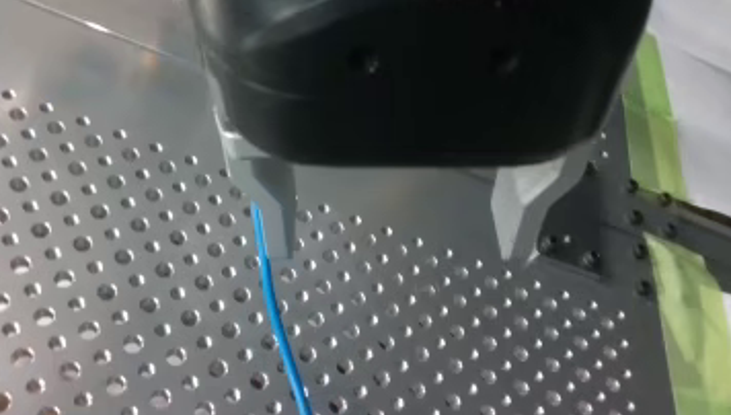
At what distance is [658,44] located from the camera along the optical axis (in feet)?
2.001

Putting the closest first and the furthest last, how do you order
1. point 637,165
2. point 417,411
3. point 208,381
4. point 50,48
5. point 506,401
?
point 208,381
point 417,411
point 506,401
point 50,48
point 637,165

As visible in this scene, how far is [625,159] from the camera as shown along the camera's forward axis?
491 mm

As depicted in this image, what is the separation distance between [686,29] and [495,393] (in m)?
0.505

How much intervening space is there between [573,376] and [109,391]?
0.814 feet

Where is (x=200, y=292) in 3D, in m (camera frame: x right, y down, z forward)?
(-0.082, 0.042, 0.308)

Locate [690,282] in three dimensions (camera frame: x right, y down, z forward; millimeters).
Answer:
(221, 51, 431)

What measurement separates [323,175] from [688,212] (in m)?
0.296

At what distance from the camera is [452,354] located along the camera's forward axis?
1.114 ft

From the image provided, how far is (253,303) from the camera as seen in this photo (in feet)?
1.032

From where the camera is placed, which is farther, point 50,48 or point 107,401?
point 50,48

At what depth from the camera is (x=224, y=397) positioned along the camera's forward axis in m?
0.285

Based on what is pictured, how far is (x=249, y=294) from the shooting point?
0.317 meters

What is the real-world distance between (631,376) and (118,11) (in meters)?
0.385

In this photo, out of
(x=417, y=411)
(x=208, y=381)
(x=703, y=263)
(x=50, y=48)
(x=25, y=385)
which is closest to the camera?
(x=25, y=385)

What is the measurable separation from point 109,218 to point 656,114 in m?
0.450

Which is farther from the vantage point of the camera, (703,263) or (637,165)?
(637,165)

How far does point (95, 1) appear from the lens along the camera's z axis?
0.389 metres

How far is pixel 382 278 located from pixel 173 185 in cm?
12.6

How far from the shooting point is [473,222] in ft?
1.307

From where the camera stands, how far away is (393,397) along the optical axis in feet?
1.028

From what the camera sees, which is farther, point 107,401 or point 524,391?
point 524,391

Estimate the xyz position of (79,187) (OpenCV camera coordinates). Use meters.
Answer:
(-0.146, -0.010, 0.316)
